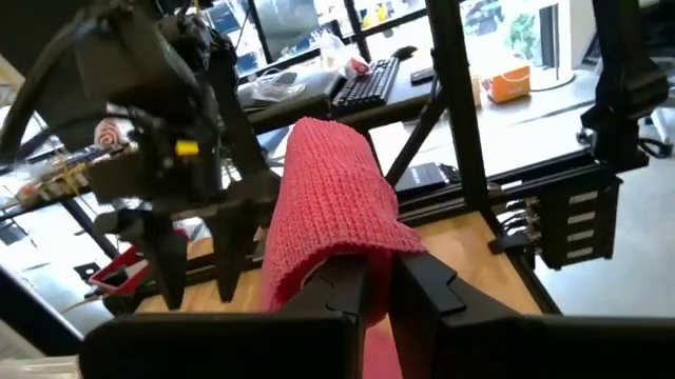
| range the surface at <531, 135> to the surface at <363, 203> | 2594 millimeters |
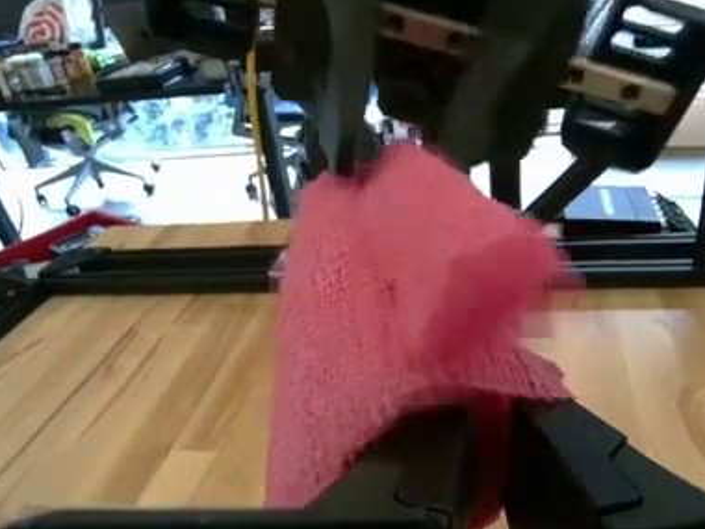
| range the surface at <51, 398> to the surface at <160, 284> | 179 millimeters |
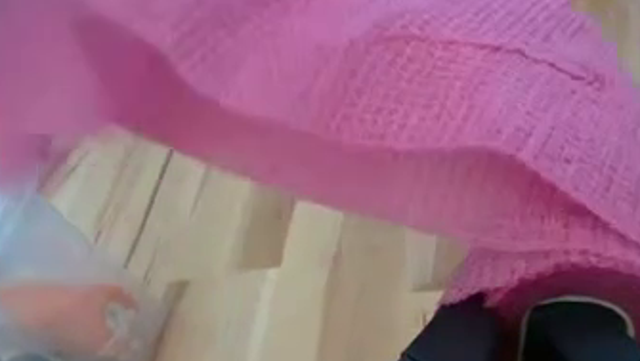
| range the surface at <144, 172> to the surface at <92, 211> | 51 millimeters |
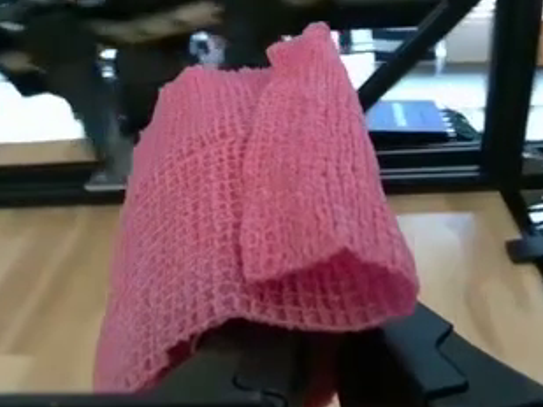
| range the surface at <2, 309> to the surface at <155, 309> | 486 millimeters |
